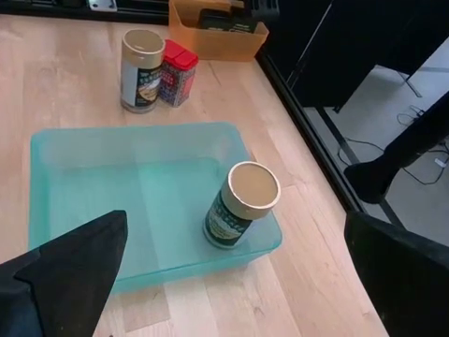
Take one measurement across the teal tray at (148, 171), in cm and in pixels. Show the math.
True span ≈ 18.9 cm
Edges: (150, 126), (157, 284)
Apparent span = √((157 − 150)² + (284 − 126)²) = 158 px
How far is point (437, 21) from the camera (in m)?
2.176
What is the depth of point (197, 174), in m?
0.440
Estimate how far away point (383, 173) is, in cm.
154.5
